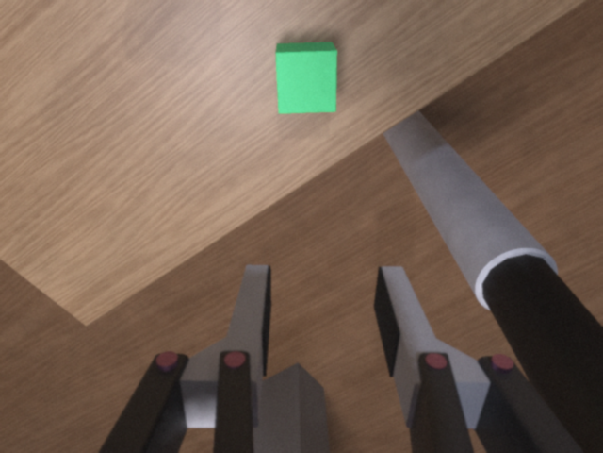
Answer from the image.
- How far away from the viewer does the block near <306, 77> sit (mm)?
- 350 millimeters.
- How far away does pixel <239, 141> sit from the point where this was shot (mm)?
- 424 millimeters.
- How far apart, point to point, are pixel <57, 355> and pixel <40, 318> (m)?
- 0.151 meters.
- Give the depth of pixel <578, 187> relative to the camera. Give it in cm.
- 114.8 centimeters.
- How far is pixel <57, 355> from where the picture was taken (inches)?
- 54.9 inches.
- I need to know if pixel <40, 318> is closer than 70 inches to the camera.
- Yes.
